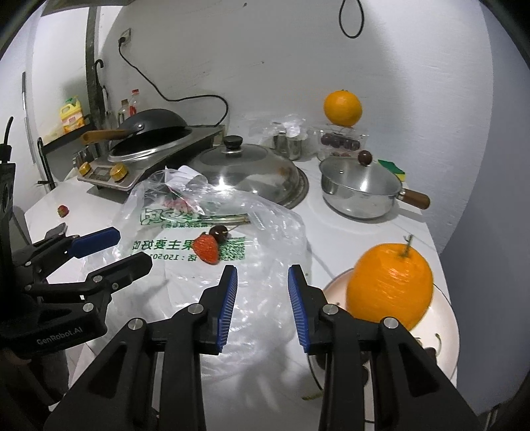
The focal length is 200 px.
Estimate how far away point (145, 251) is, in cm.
28.0
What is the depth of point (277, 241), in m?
0.230
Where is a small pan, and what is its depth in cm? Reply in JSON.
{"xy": [348, 189], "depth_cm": 30.3}
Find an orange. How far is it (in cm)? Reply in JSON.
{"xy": [343, 109], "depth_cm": 38.3}
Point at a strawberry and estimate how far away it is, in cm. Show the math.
Location: (205, 246)
Opposite edges: (198, 237), (218, 261)
Size in the image = √((218 − 198)² + (261 − 237)²) = 31 px
Real size ≈ 4.2 cm
Distance from the camera = focal length × real size ÷ size in the image = 200 × 4.2 ÷ 31 = 27.1 cm
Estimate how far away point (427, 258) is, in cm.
25.0
